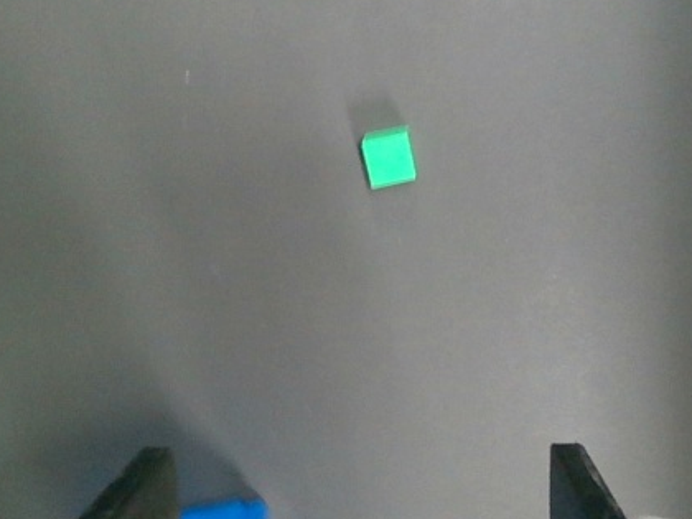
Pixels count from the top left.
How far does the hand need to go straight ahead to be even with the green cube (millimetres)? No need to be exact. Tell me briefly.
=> The gripper's remaining advance to be level with the green cube is 326 millimeters.
